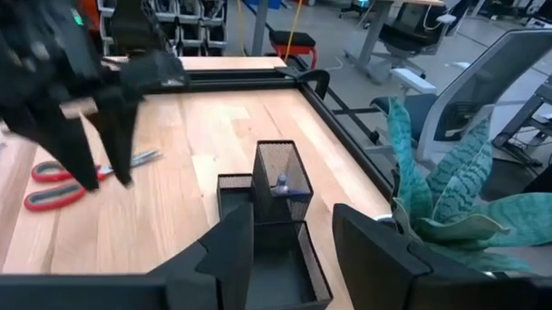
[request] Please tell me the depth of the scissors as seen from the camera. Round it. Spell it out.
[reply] thirty-nine centimetres
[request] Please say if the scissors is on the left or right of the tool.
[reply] left
